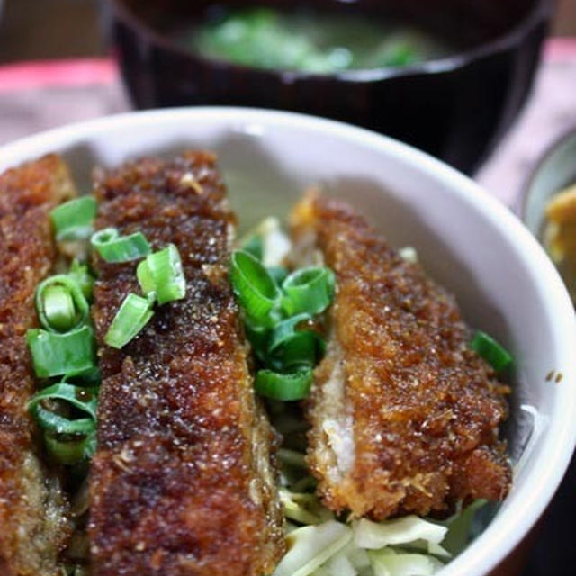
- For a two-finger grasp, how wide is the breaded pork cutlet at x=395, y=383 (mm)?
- I'd say 33 millimetres.
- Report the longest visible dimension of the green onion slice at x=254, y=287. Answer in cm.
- 1.6 centimetres, roughly.
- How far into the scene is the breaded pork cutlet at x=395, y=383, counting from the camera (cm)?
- About 25.6 centimetres.
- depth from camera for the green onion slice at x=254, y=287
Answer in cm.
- 27.4 centimetres from the camera.
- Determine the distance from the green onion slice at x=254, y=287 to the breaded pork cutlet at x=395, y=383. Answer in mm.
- Around 37 millimetres.
